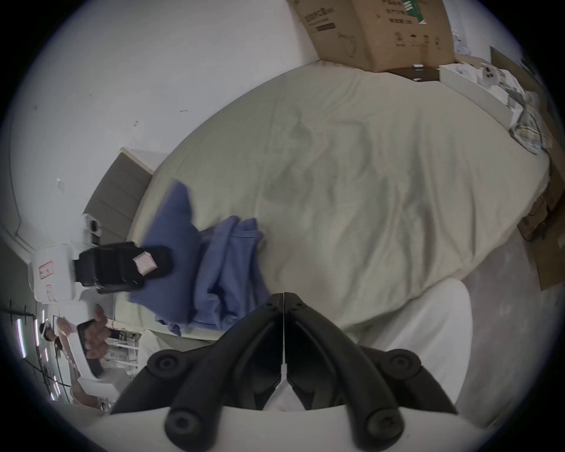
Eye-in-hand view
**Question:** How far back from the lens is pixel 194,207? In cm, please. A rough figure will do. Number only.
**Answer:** 39

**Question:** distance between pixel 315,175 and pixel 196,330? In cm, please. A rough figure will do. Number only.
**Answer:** 33

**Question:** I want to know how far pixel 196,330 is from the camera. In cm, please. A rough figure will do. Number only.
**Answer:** 23

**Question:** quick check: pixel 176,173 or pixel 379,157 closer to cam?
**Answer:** pixel 379,157

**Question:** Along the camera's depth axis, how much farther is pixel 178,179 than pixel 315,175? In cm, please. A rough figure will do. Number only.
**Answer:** 31

